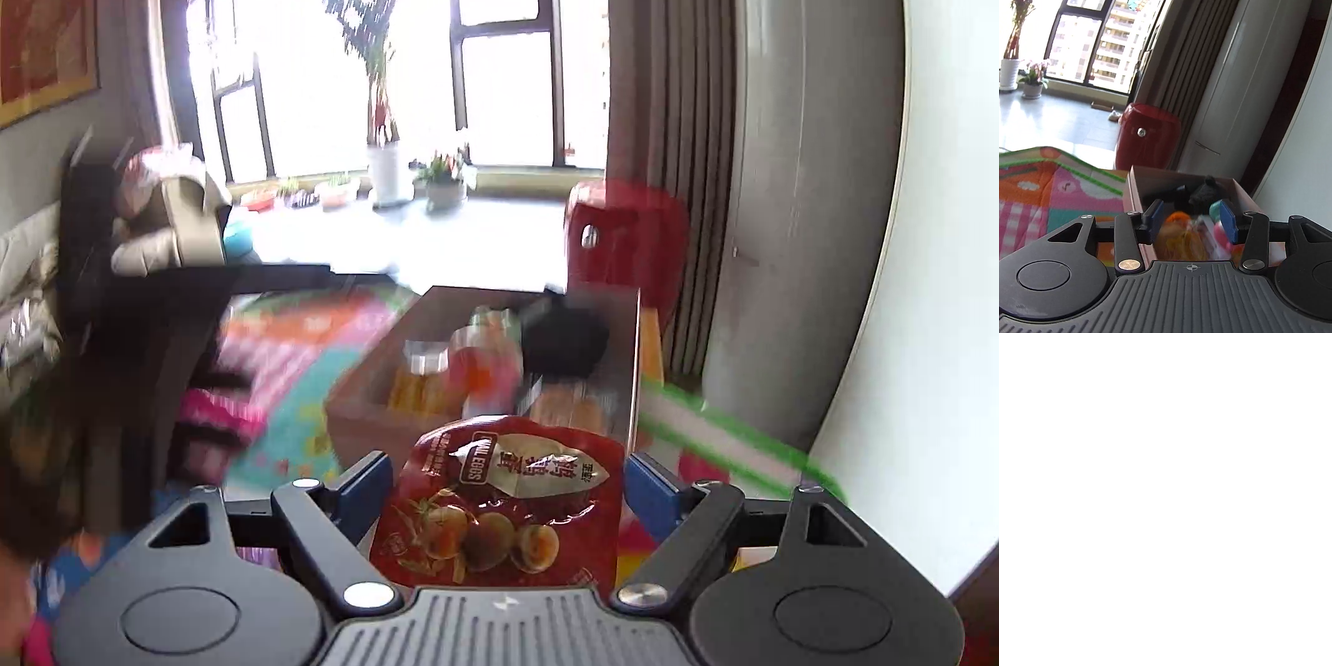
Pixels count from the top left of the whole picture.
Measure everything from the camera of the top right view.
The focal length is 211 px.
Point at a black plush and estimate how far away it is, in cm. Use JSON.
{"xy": [1205, 195], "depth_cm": 30.4}
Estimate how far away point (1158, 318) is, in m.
0.039
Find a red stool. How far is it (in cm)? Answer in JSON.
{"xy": [1149, 136], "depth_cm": 78.8}
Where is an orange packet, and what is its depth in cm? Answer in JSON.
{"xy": [1179, 234], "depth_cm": 22.4}
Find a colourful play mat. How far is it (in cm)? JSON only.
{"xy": [1022, 192], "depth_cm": 23.2}
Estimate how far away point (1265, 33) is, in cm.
75.3
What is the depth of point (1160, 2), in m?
2.327
